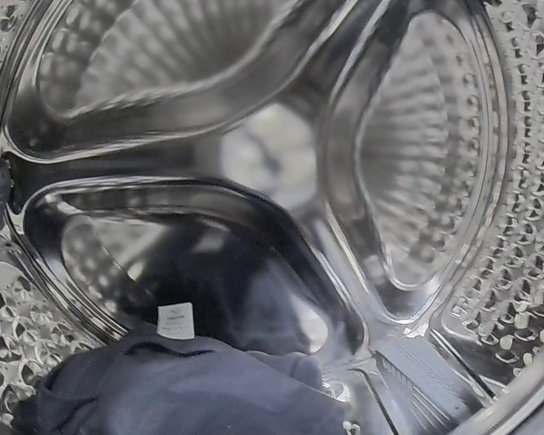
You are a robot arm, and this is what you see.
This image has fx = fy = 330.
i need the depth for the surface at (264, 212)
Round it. Roughly 30 cm from the viewpoint.
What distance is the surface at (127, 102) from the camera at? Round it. Somewhere near 28 cm.
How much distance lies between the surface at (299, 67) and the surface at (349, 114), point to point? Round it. It comes to 6 cm.
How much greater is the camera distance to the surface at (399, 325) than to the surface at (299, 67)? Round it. Close to 7 cm.
